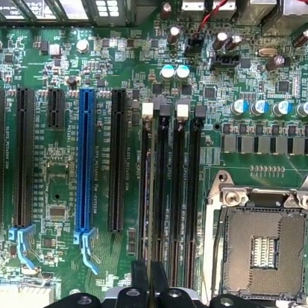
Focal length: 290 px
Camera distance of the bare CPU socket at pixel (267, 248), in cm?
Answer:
Around 19.5 cm.
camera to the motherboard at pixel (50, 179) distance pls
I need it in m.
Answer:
0.190 m from the camera.
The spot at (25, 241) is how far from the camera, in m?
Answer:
I'd say 0.179 m.
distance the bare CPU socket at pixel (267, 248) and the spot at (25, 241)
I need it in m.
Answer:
It comes to 0.155 m.
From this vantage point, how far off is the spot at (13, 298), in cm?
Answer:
The spot at (13, 298) sits about 18.2 cm away.
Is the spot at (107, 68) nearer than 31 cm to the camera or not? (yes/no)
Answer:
yes
